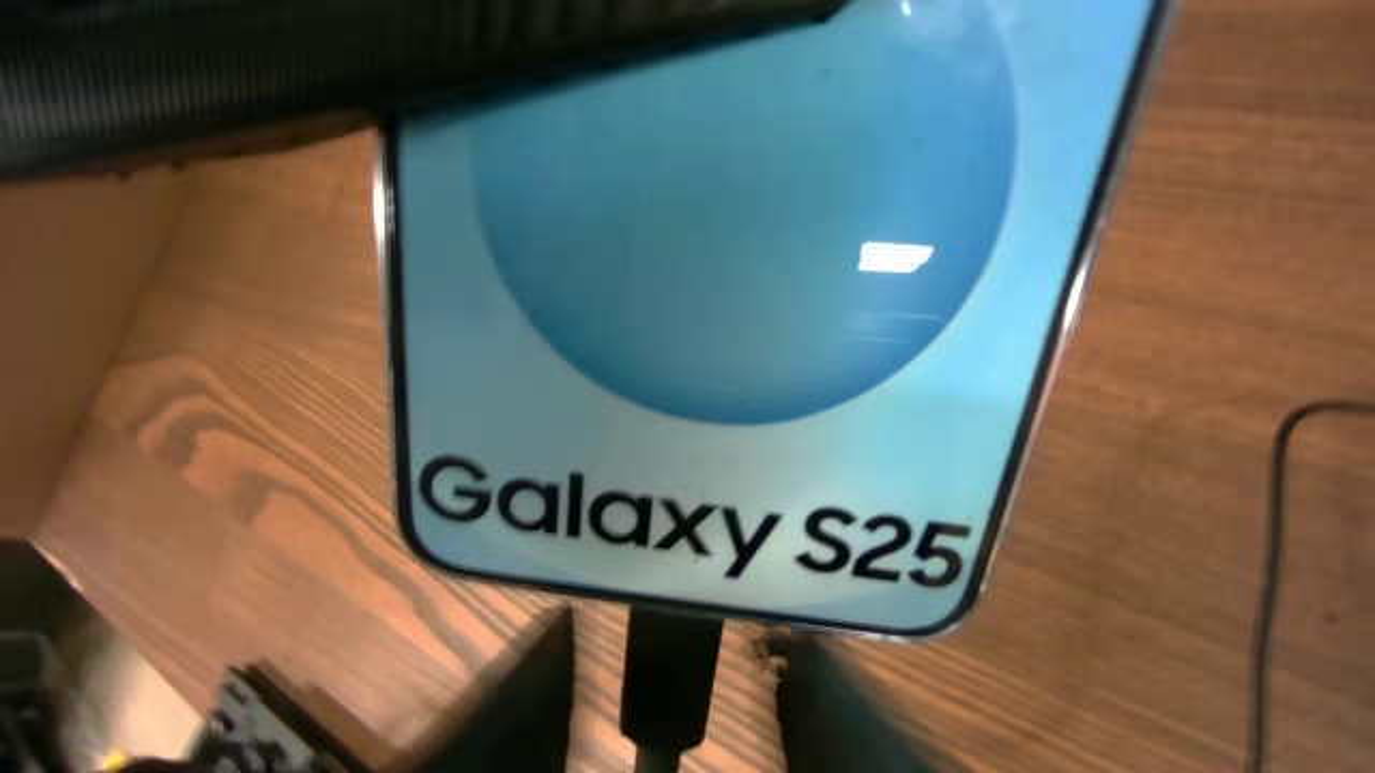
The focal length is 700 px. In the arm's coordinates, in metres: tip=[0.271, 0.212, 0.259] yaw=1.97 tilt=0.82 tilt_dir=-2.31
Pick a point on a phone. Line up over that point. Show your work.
Phone: pixel (737, 245)
Spot straight below the gripper: (679, 640)
Error right in the picture: about 0.022 m
Error up in the picture: about 0.037 m
Picture right, in the arm's axes = (cos(yaw), sin(yaw)) = (cos(1.97), sin(1.97)) = (-0.389, 0.921)
Picture up, in the arm's axes = (-sin(yaw), cos(yaw)) = (-0.921, -0.389)
Move = error right * picture right + error up * picture up = 0.022 * (-0.389, 0.921) + 0.037 * (-0.921, -0.389) = (-0.043, 0.006) m
Goal = tip + move = (0.271, 0.212) + (-0.043, 0.006) = (0.228, 0.218) m
Distance to move = sqrt((-0.043)^2 + 0.006^2) = 0.043 m
Lined up already (within 0.02 m)? 0.043 >= 0.02, so no
